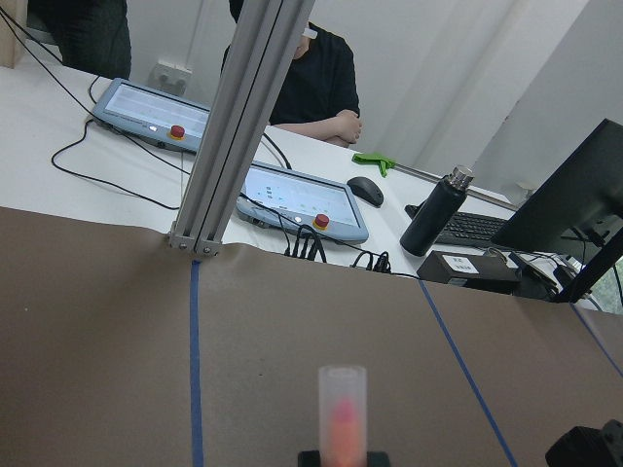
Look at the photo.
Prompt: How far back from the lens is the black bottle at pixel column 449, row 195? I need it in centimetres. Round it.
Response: 99

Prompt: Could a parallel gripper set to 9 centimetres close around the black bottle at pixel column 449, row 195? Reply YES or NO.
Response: YES.

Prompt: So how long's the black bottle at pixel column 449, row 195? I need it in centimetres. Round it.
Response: 23

